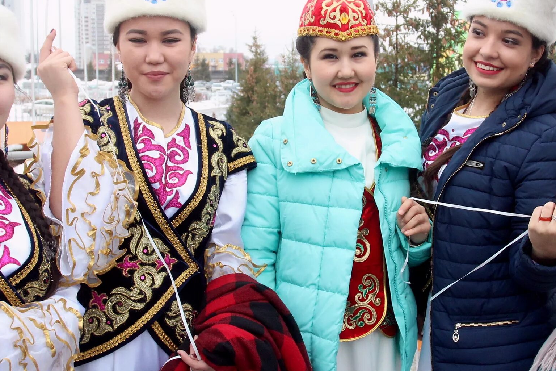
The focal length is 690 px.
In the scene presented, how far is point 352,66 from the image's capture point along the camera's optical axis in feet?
7.98

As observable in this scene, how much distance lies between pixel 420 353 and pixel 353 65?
1.06 metres

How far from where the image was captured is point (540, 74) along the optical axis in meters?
2.35

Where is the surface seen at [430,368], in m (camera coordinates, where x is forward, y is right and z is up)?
(2.39, 0.53, -0.64)

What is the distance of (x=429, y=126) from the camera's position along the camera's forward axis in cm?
263

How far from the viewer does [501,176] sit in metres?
2.21

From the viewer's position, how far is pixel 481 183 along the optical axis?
2228 millimetres

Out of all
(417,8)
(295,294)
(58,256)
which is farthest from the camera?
(417,8)

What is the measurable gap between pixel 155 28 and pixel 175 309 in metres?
0.89

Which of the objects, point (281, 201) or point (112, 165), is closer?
point (112, 165)

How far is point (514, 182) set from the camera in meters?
2.21

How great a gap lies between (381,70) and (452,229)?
10.4 feet

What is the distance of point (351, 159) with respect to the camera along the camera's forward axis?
93.2 inches

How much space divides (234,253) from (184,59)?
0.66m

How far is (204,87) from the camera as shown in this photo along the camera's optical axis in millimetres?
15517

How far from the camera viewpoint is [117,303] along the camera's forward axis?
214cm

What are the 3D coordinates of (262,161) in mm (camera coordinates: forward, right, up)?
(2462, -52, 86)

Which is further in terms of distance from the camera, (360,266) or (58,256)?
(360,266)

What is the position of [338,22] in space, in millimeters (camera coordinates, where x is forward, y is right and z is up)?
(2416, 216, 580)

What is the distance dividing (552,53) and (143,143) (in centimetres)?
226

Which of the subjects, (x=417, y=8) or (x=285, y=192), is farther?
(x=417, y=8)

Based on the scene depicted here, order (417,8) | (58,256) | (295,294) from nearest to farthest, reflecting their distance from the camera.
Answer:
(58,256)
(295,294)
(417,8)

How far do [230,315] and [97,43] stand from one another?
3.73 ft
